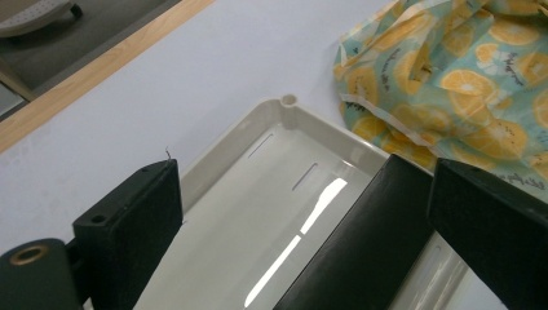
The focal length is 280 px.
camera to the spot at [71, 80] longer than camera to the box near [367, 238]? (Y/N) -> Y.
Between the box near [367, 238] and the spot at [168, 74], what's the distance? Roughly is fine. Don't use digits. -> Twelve inches.
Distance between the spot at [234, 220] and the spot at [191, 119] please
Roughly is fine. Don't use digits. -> Five inches.
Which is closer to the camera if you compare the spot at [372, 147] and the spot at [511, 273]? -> The spot at [511, 273].
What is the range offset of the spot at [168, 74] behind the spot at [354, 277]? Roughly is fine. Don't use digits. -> Seven inches.
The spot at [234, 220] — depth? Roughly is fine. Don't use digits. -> Ten inches.
